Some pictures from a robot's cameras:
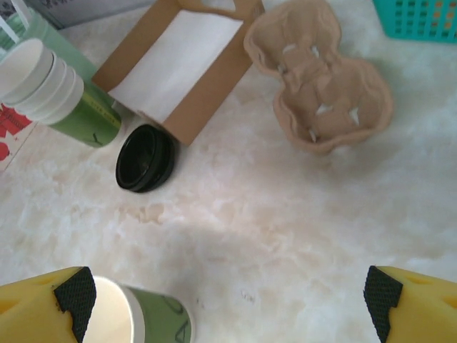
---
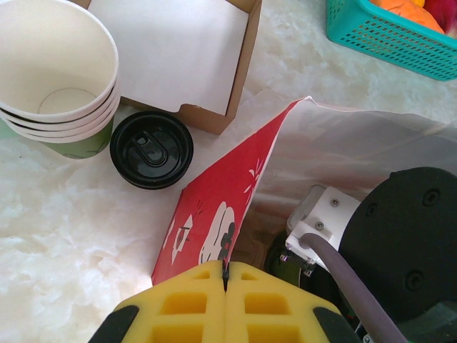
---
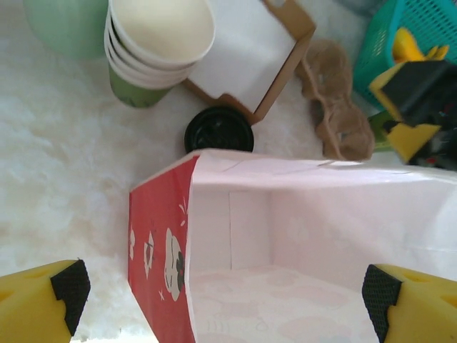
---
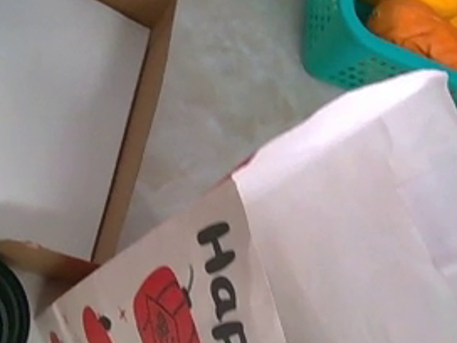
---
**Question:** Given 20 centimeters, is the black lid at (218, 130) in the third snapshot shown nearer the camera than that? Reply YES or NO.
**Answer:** NO

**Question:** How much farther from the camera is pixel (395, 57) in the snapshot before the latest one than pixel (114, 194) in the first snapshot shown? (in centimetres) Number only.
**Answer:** 13

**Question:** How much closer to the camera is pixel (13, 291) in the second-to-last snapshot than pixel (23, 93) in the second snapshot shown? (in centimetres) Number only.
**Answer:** 16

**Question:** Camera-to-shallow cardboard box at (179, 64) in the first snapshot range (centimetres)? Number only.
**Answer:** 44

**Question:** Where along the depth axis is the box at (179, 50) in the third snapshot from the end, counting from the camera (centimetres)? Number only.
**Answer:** 37

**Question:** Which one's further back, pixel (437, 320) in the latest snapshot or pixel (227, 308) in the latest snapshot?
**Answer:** pixel (437, 320) in the latest snapshot

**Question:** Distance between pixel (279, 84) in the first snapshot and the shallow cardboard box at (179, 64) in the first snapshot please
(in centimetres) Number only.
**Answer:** 17

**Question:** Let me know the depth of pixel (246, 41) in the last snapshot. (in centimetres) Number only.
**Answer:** 56

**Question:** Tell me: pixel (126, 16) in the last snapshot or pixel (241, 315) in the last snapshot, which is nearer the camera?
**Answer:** pixel (241, 315) in the last snapshot

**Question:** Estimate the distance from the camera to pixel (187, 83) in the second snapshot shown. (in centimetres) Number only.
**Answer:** 37

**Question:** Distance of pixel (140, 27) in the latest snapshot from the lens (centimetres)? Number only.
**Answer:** 50

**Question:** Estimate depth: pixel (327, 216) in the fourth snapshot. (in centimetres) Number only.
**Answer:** 32

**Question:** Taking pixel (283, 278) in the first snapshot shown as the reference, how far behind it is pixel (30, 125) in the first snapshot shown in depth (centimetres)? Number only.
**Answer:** 30

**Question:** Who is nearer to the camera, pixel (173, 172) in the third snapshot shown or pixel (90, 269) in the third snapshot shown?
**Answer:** pixel (173, 172) in the third snapshot shown

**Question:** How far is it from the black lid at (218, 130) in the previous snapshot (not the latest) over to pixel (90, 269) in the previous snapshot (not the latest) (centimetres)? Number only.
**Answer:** 23

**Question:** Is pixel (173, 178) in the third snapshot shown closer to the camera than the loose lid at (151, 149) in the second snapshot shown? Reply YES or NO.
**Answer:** YES

